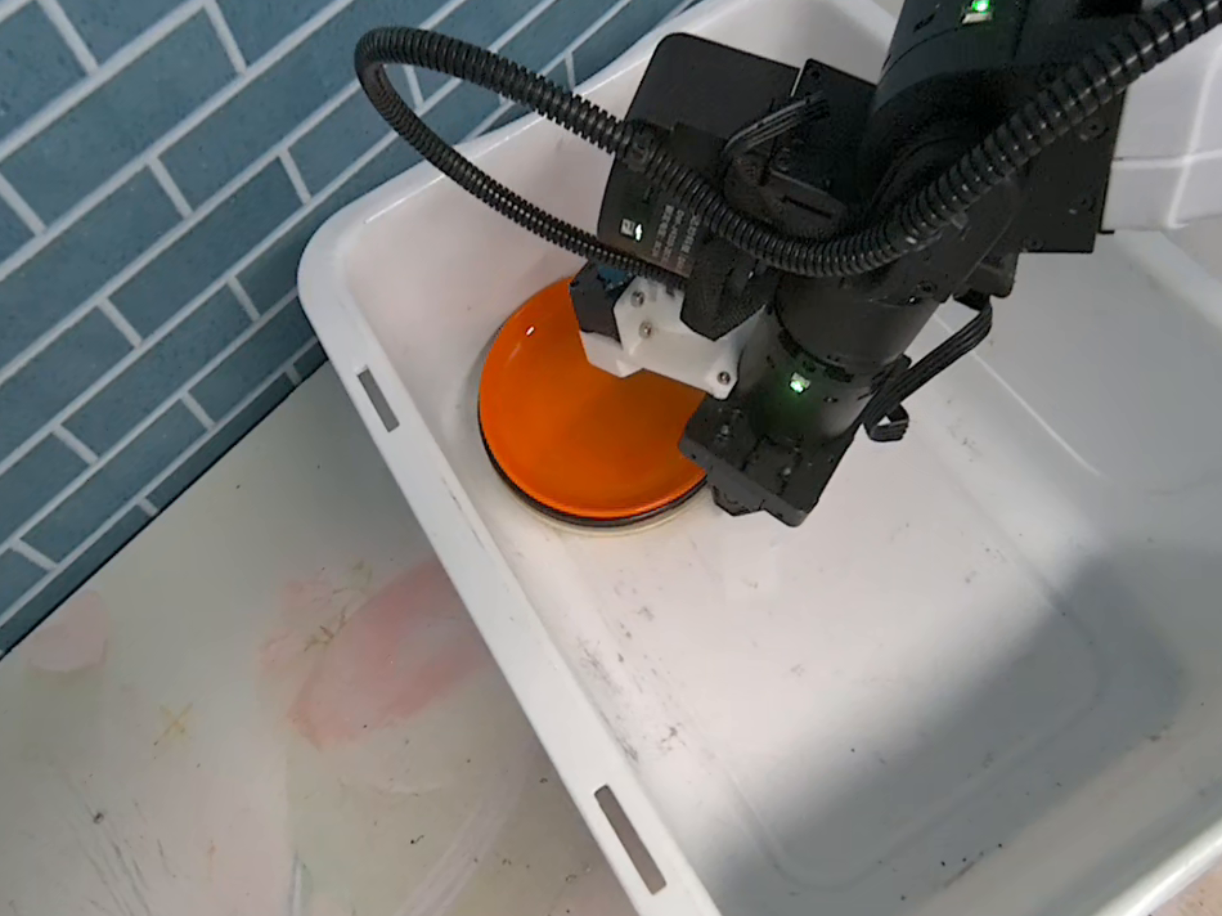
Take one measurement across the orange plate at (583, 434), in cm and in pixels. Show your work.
Real size ≈ 13.8 cm
Edge pixels: (493, 345), (680, 500)
Size in pixels = √((680 − 493)² + (500 − 345)²) = 243 px
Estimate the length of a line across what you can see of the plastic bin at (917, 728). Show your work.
Real size ≈ 31.8 cm
Edge pixels: (539, 736), (1176, 247)
Size in pixels = √((1176 − 539)² + (736 − 247)²) = 803 px
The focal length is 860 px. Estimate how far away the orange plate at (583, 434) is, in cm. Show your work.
Depth = focal length × real size / size in pixels = 860 × 13.8 / 243 = 48.8 cm
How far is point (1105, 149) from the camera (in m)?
0.211
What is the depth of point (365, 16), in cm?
47.3
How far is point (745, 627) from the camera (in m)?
0.468
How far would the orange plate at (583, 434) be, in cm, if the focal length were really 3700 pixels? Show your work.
Depth = focal length × real size / size in pixels = 3700 × 13.8 / 243 = 210.1 cm
